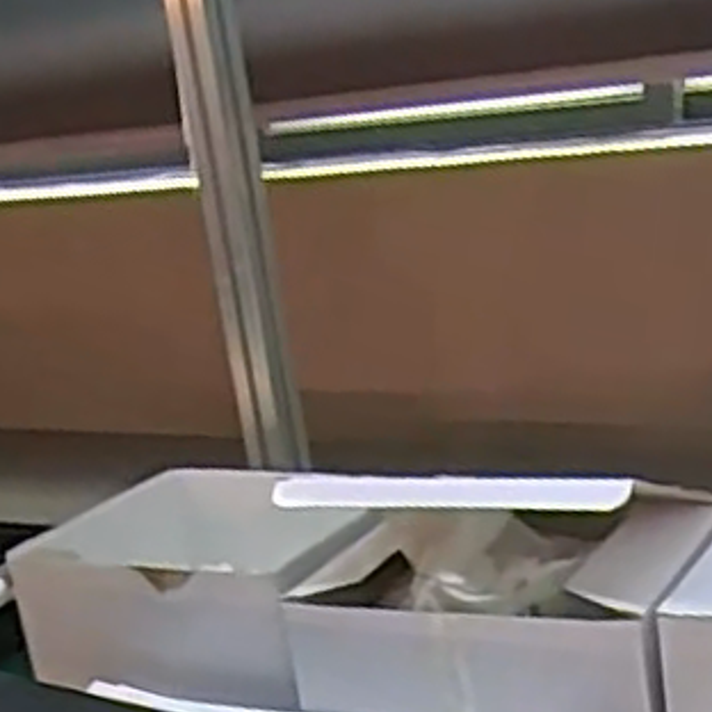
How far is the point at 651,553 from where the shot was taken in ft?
2.906

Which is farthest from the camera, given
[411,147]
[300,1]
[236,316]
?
[411,147]

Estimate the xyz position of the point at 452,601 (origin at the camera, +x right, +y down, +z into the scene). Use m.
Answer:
(0.060, 0.152, 0.875)

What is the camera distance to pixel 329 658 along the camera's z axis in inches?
36.00

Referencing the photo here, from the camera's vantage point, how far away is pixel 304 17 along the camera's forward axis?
1.850m

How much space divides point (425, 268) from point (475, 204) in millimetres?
132

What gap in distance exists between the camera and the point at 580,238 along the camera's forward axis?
2.088 m

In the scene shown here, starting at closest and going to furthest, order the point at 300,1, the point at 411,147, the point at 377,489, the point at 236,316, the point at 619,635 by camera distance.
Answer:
the point at 619,635 → the point at 377,489 → the point at 236,316 → the point at 300,1 → the point at 411,147

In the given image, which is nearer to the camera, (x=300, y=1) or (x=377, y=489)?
(x=377, y=489)

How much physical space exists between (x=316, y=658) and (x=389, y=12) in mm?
1143

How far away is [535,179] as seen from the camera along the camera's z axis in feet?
6.817

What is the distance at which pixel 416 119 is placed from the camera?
80.87 inches

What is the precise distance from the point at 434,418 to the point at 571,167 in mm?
463

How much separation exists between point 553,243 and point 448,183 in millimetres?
177

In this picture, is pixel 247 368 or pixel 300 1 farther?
pixel 300 1

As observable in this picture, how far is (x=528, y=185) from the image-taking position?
2.084 m

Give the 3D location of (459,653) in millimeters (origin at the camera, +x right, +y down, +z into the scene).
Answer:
(63, 182, 861)

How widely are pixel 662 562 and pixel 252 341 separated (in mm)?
496

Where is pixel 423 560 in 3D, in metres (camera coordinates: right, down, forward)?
(0.044, 0.134, 0.932)

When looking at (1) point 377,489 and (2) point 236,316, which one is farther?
(2) point 236,316

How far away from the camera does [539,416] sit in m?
2.216

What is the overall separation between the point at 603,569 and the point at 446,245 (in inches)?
52.24

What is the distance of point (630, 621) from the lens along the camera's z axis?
0.801 m
